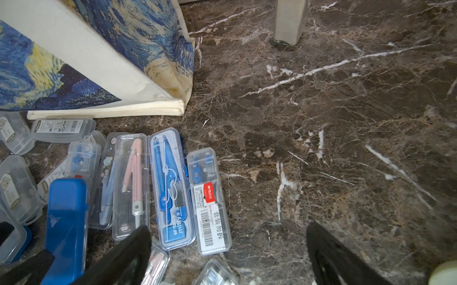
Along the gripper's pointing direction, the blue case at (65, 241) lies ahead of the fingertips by 7.3 cm.
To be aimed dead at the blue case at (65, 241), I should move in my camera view down.
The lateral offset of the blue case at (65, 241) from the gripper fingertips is 22.2 cm to the left.
